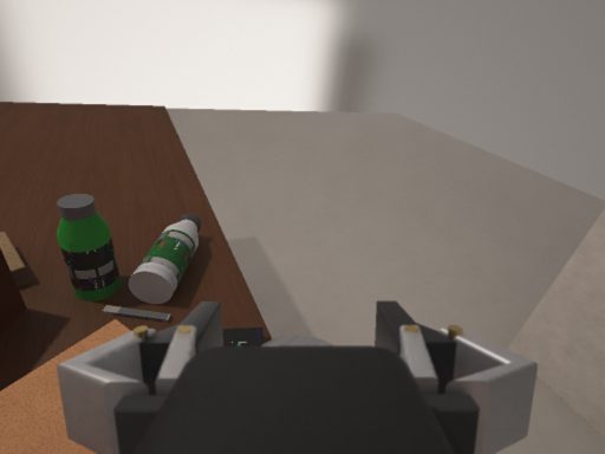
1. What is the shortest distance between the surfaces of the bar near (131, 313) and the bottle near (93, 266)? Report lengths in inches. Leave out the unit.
0.6
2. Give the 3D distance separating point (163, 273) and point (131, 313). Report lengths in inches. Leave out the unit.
2.1
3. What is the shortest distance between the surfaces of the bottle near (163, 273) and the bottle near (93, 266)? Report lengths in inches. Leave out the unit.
0.9
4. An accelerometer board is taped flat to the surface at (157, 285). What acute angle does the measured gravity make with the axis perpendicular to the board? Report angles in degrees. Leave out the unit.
90
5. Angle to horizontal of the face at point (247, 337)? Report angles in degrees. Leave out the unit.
0
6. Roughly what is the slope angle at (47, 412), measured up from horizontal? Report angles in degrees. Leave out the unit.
0
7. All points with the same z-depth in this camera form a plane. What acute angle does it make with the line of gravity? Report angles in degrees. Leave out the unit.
32
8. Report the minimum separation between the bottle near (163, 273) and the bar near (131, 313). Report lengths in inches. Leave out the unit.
0.6
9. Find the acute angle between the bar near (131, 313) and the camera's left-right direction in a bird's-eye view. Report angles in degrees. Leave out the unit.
4
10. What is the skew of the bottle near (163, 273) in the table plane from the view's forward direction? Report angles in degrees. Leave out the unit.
3
